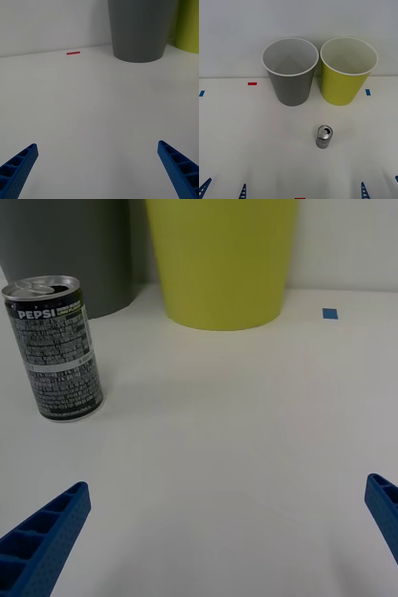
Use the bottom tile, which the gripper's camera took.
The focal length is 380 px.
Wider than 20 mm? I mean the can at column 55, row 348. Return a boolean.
True

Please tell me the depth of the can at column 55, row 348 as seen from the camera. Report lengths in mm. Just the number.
266

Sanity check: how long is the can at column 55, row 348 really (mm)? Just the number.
112

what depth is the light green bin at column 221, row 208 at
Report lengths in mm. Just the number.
371

